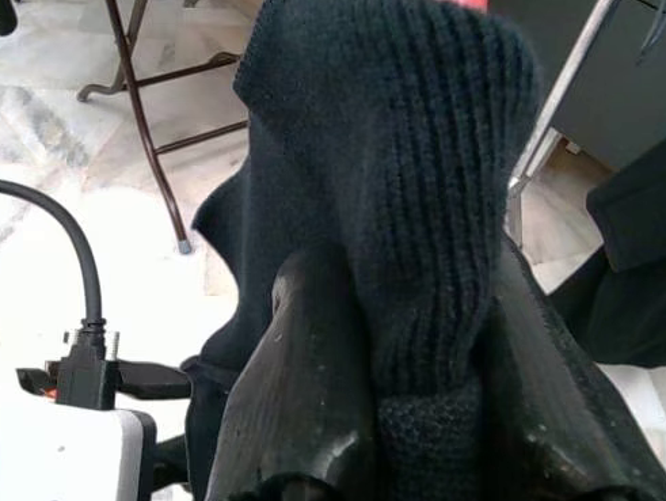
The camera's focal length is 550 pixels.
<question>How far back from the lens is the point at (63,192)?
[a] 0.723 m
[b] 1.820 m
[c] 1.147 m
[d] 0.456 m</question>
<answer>c</answer>
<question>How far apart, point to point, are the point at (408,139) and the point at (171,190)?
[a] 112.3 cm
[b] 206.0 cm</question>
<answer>a</answer>
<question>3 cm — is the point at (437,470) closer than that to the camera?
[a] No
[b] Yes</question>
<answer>a</answer>
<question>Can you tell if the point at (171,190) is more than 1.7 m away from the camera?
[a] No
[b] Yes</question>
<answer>a</answer>
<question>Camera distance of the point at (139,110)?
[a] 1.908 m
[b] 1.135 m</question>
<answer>b</answer>
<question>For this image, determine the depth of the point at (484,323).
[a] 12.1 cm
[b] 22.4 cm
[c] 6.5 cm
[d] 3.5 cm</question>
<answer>c</answer>
